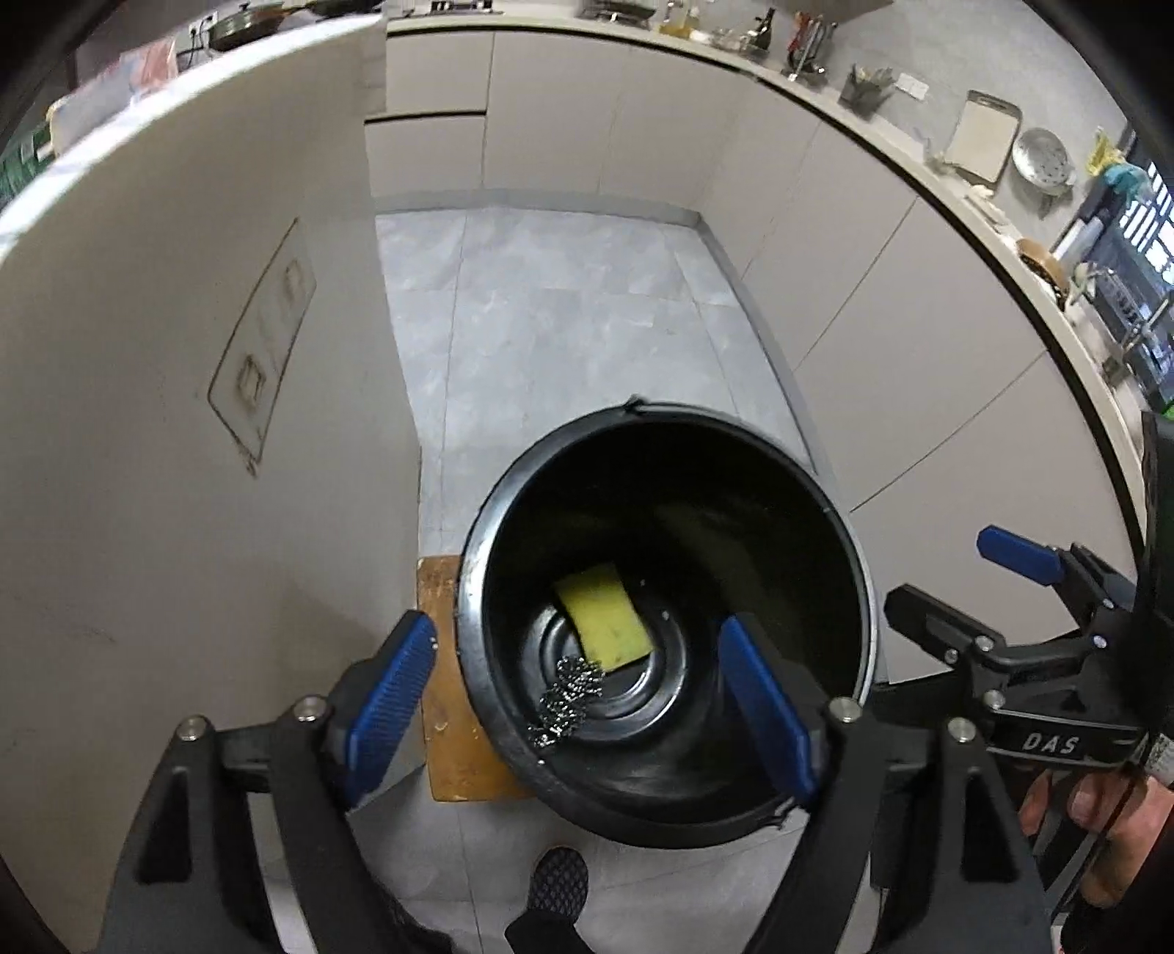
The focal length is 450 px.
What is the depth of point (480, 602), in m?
0.20
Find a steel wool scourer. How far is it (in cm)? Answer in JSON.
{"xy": [569, 694], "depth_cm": 37.0}
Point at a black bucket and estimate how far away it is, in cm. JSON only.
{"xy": [843, 557], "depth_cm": 24.0}
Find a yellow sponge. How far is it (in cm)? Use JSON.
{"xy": [604, 615], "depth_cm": 41.1}
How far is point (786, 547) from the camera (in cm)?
28.7
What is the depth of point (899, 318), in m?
0.71
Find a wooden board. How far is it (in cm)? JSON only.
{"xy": [447, 734], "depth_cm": 37.1}
